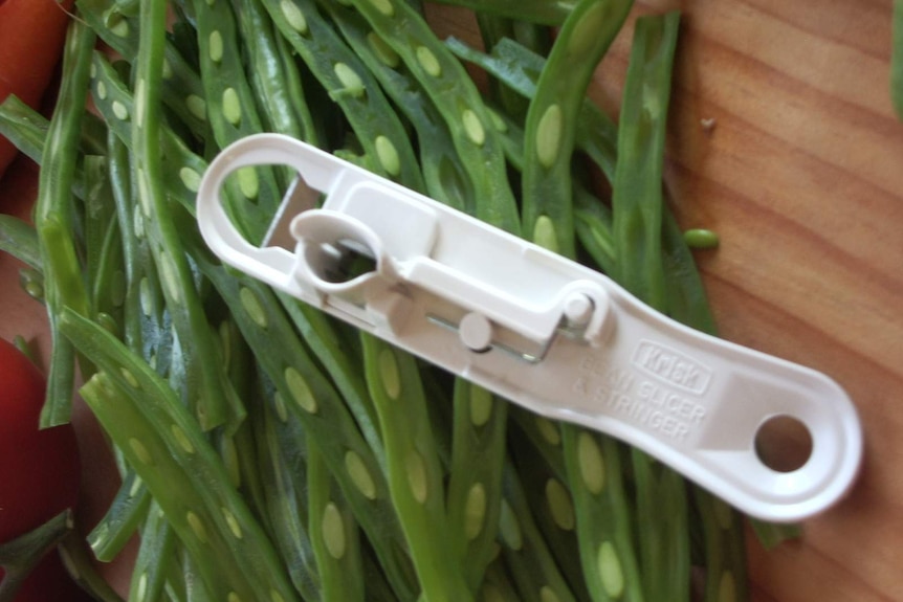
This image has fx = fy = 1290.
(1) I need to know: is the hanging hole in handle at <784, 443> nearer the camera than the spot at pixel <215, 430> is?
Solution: yes
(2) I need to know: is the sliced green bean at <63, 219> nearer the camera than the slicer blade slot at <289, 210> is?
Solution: no
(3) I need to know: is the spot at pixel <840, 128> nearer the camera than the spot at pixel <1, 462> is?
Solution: yes
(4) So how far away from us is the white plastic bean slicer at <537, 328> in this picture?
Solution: approx. 25.6 cm
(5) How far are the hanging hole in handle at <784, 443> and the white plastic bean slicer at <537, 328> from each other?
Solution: approx. 5.5 cm
